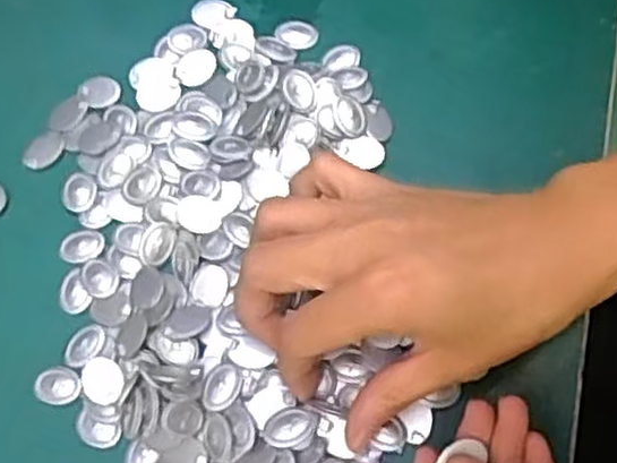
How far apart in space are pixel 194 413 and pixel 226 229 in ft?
0.249

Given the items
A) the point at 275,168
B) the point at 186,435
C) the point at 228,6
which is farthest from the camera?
the point at 228,6

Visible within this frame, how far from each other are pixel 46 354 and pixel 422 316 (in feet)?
0.541

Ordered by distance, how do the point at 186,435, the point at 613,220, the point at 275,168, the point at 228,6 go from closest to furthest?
the point at 613,220 < the point at 186,435 < the point at 275,168 < the point at 228,6

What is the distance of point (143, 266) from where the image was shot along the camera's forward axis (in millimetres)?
351

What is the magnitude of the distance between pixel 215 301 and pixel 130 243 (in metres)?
0.046

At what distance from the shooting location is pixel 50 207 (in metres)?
0.368

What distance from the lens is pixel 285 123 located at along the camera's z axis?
14.02 inches

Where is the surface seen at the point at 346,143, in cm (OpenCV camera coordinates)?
(1.7, -3.9, 35.9)

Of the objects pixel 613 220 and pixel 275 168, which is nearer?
pixel 613 220

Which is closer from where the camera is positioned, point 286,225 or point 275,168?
point 286,225

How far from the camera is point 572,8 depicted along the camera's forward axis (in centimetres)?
38.2

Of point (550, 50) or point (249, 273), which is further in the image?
point (550, 50)

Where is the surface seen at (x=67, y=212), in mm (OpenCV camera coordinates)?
(-102, -8, 366)

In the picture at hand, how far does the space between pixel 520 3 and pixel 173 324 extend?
0.713 ft

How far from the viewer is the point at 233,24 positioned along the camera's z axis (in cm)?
39.0

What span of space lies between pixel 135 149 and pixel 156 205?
0.098 ft

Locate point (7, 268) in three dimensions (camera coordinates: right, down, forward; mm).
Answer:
(-125, 16, 360)

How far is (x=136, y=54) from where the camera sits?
38.9 cm

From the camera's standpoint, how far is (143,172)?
36.3 centimetres

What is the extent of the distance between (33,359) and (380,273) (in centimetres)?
16.1

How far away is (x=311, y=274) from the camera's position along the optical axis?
287 millimetres

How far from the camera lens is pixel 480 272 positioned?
0.878 feet
